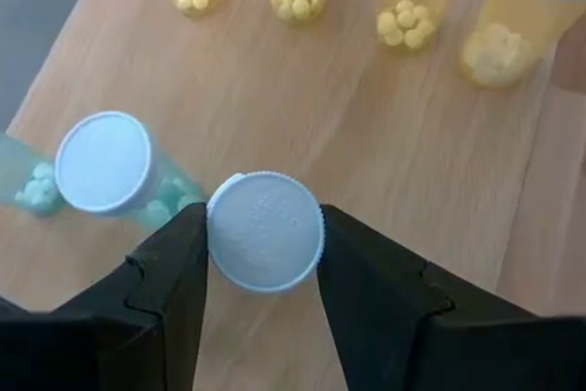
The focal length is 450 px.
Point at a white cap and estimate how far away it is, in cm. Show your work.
Position in the image: (264, 228)
Endpoints: (266, 172), (266, 292)
Span in pixels = 292 − 172 = 120 px
Real span ≈ 2.6 cm
Distance = focal length × real span / span in pixels = 450 × 2.6 / 120 = 9.8 cm
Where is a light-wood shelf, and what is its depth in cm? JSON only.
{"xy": [362, 159], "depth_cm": 15.8}
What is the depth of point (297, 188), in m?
0.097
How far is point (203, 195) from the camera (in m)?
0.164
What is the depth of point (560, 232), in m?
0.265
